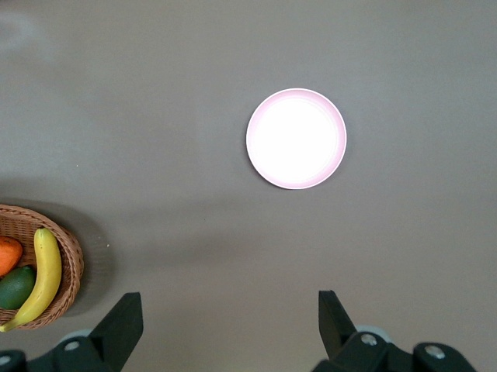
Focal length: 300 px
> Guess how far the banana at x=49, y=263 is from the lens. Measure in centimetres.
58.6
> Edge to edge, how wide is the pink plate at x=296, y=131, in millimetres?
195
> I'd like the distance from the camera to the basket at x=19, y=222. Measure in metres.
0.614
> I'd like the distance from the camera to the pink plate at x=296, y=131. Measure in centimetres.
60.1
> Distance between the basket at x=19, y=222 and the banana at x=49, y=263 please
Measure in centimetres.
11.4
